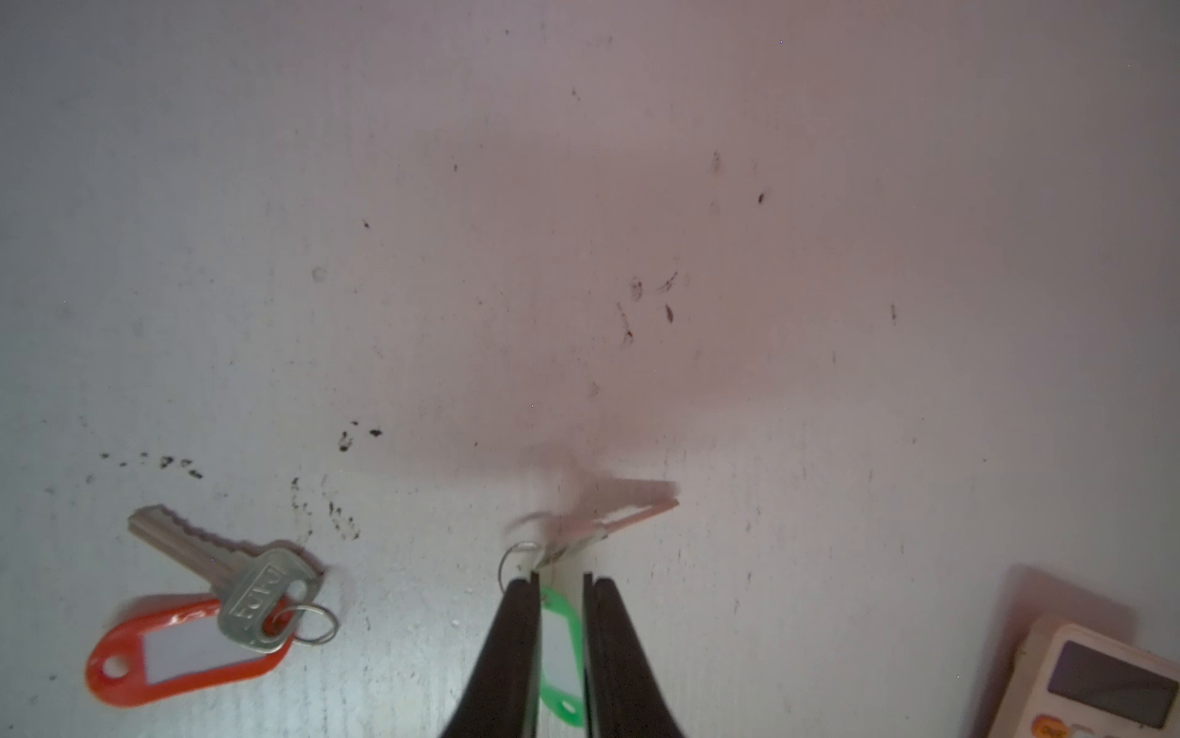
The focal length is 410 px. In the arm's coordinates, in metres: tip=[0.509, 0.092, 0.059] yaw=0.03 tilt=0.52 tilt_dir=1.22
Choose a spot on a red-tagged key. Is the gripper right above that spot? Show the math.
Red-tagged key: pixel (166, 654)
Spot straight below the gripper: (545, 532)
Gap right in the picture ≈ -0.109 m
Gap up in the picture ≈ -0.026 m
Picture right, in the arm's axes = (cos(yaw), sin(yaw)) = (cos(0.03), sin(0.03)) = (1.000, 0.030)
Picture up, in the arm's axes = (-sin(yaw), cos(yaw)) = (-0.030, 1.000)
Move = gap right * picture right + gap up * picture up = -0.109 * (1.000, 0.030) + (-0.026) * (-0.030, 1.000) = (-0.108, -0.029) m
Goal = tip + move = (0.509, 0.092) + (-0.108, -0.029) = (0.401, 0.063) m
Length of the move = sqrt((-0.108)^2 + (-0.029)^2) = 0.112 m
Lined up (within 0.02 m)? 0.112 >= 0.02, so no
